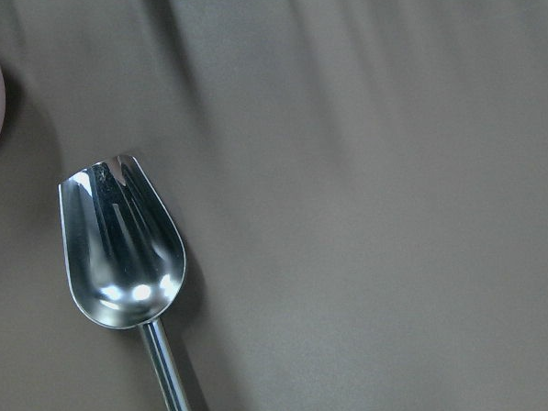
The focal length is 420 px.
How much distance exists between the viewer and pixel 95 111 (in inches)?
15.04

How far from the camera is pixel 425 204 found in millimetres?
380

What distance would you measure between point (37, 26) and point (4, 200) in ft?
0.525

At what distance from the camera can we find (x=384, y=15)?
0.381 meters

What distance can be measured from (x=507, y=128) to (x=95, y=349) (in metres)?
0.420

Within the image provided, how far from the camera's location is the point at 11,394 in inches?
15.01

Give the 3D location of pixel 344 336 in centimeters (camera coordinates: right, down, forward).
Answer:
(6.3, 11.7, 38.0)

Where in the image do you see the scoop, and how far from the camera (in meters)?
[120, 257], 0.351 meters

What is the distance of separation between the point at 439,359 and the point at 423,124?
0.211 meters

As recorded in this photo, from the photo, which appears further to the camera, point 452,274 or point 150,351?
point 452,274

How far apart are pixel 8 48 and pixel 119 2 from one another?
4.27 inches

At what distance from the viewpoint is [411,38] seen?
381 mm

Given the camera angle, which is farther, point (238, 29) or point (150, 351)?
point (238, 29)

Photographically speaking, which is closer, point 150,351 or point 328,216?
point 150,351

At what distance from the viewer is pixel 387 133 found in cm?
38.0

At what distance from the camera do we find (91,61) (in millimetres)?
382

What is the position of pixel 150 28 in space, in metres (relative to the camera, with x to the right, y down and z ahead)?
(-0.111, -0.159, 0.382)

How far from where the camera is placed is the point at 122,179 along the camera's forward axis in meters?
0.362
